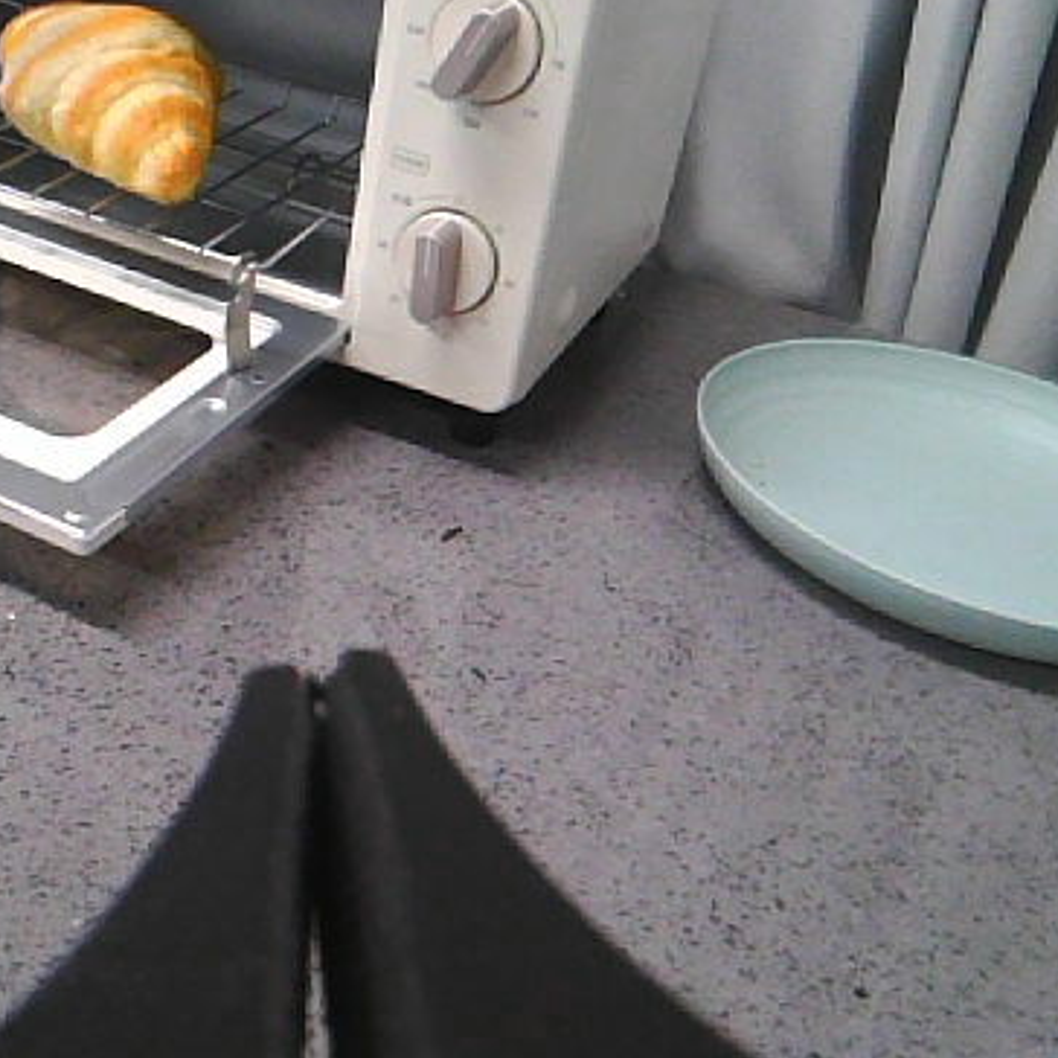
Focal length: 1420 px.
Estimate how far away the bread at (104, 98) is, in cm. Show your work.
Physical size ~ 6.8 cm
Edge pixels: (75, 167), (144, 7)
Size in the image = sqrt((144 - 75)**2 + (167 - 7)**2) = 174 px
Depth = focal length * physical size / size in the image = 1420 * 6.8 / 174 = 55.5 cm
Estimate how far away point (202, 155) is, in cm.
50.9
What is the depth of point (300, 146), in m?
0.70
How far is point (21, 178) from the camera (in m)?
0.58
